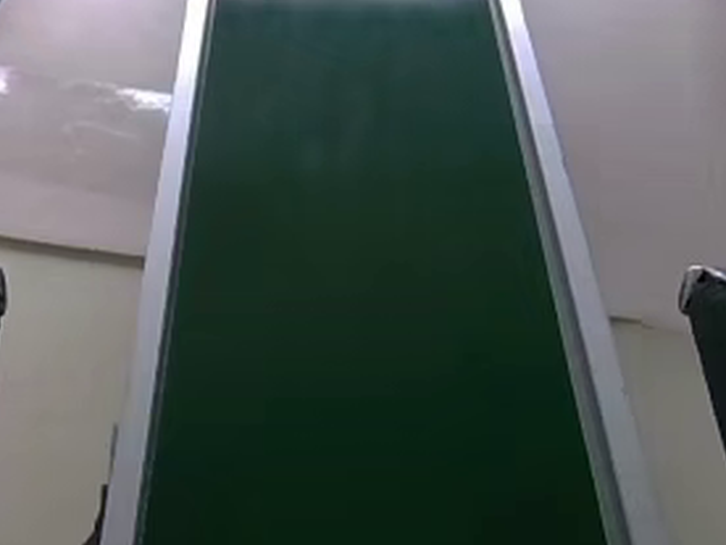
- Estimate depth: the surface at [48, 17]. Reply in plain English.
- In camera coordinates, the surface at [48, 17] has a depth of 40.4 cm.
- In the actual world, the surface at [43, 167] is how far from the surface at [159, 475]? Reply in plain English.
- As the crow flies, the surface at [43, 167] to the surface at [159, 475] is 20.6 cm.
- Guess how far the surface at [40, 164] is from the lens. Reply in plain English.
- From the look of it, the surface at [40, 164] is 32.9 cm from the camera.
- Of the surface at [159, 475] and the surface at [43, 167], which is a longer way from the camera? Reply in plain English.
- Checking the surface at [159, 475] against the surface at [43, 167], the farther from the camera turns out to be the surface at [43, 167].
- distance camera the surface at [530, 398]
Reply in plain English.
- In camera coordinates, the surface at [530, 398] has a depth of 15.5 cm.
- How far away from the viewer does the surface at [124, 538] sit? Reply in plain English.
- The camera sees the surface at [124, 538] at a depth of 14.1 cm.
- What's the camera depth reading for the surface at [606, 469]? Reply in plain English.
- The camera sees the surface at [606, 469] at a depth of 14.7 cm.
